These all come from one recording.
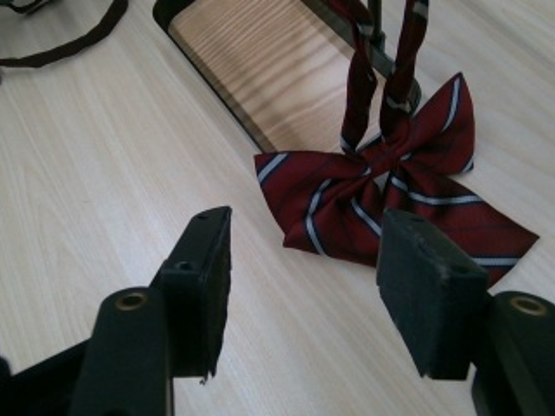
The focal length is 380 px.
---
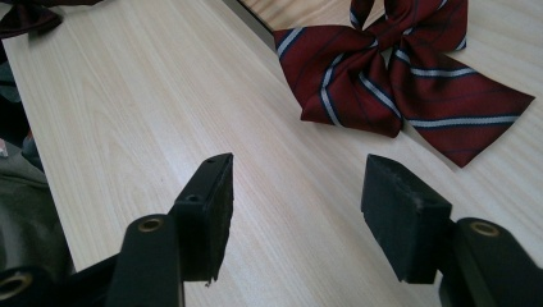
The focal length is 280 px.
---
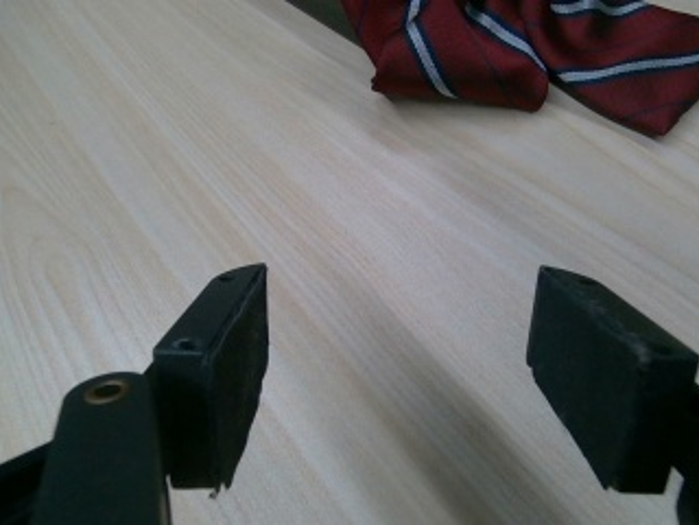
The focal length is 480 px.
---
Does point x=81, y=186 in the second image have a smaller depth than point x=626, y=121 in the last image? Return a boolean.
false
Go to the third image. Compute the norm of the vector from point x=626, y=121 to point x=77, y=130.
roughly 23.2 cm
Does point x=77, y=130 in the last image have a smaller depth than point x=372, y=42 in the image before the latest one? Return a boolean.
false
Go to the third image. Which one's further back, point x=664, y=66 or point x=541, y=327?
point x=664, y=66
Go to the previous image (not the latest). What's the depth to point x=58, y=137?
roughly 25.9 cm
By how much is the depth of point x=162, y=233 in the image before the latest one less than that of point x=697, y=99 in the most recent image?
10.0 cm
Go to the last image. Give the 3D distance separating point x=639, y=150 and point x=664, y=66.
roughly 3.2 cm
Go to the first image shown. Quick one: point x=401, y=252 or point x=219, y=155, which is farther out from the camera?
point x=219, y=155
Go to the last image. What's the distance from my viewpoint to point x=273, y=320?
roughly 16.1 cm
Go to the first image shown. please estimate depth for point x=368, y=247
roughly 21.4 cm
